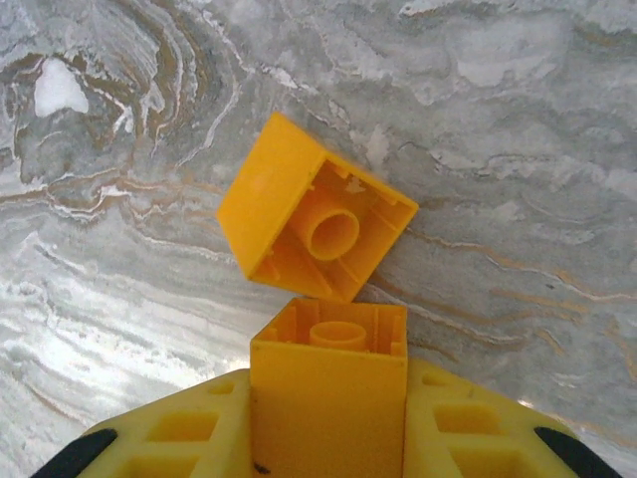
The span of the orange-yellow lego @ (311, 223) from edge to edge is 4 cm.
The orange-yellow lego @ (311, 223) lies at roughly 8 cm from the camera.
